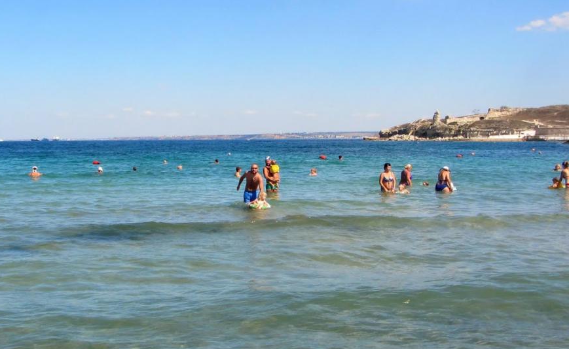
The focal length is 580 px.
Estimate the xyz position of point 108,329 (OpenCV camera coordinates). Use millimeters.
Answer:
(-2163, 1909, 7097)

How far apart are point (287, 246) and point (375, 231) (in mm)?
3150

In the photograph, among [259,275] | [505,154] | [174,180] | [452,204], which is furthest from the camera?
[505,154]

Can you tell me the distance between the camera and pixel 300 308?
8056 millimetres

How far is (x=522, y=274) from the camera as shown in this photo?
10.2 m

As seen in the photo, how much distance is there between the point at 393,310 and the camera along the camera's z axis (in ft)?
26.4

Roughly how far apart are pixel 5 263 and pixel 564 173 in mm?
22848

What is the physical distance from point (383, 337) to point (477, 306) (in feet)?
6.52

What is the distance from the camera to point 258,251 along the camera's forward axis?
39.9 ft

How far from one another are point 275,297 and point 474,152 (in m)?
73.0

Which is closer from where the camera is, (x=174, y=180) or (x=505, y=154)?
(x=174, y=180)

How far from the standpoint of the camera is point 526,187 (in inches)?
1091

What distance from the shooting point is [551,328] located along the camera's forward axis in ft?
24.6

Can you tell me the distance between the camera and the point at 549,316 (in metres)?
7.93

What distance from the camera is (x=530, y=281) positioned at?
9715mm

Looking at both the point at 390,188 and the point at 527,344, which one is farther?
the point at 390,188

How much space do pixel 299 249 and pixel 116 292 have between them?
180 inches

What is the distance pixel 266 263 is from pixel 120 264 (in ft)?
8.96

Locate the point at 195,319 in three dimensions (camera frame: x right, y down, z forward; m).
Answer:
(-1.16, 1.88, 7.58)

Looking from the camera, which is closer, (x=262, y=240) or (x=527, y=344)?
(x=527, y=344)

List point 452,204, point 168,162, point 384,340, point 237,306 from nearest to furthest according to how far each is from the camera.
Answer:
point 384,340, point 237,306, point 452,204, point 168,162

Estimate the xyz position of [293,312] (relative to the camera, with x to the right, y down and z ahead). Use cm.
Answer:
(11, 184, 791)

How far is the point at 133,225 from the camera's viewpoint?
618 inches
